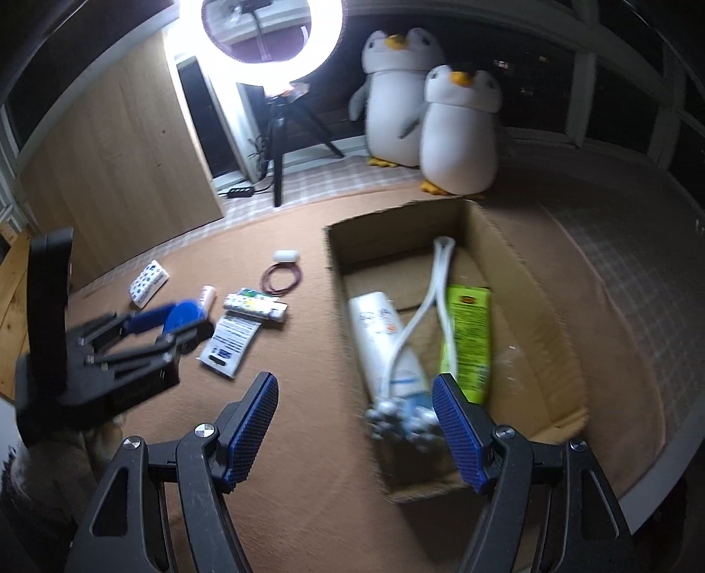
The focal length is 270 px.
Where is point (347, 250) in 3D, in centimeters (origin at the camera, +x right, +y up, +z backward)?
(-0.7, 6.3, -30.4)

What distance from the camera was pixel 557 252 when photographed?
0.290 m

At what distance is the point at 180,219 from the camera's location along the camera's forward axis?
0.435m

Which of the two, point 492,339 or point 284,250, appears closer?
point 492,339

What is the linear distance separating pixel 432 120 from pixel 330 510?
461 millimetres

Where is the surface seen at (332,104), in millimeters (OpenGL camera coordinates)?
(-45, 419, -451)

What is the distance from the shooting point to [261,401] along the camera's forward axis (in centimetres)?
9.2

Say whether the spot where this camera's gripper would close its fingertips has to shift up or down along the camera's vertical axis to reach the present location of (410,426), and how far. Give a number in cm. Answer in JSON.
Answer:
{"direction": "down", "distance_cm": 3.6}

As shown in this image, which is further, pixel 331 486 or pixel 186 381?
pixel 186 381

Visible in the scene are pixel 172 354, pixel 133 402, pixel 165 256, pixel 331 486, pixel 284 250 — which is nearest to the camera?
pixel 133 402

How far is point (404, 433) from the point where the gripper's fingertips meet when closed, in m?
0.056

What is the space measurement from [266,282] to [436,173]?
0.938ft

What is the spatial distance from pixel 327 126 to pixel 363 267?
1.298ft

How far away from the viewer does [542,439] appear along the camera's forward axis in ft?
0.535

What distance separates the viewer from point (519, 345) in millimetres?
230

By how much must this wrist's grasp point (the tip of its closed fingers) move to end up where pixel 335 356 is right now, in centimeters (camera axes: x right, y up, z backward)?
(-1.9, -1.4, -13.5)

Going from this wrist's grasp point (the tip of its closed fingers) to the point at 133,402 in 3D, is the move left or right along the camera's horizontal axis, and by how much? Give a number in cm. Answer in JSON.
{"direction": "left", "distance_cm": 12.3}

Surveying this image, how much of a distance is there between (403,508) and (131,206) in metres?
0.647

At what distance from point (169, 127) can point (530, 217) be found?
0.612 m

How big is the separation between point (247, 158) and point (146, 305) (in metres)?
0.342

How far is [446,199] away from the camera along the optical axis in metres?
0.276

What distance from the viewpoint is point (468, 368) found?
0.210 meters

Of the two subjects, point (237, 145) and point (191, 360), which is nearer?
point (191, 360)

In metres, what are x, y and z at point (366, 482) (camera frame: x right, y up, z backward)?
(0.011, -0.148, -0.192)

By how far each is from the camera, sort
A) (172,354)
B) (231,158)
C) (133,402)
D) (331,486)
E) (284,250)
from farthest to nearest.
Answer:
(231,158) > (284,250) > (331,486) > (172,354) > (133,402)

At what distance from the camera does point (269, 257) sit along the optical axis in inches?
14.24

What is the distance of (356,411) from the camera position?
23.0cm
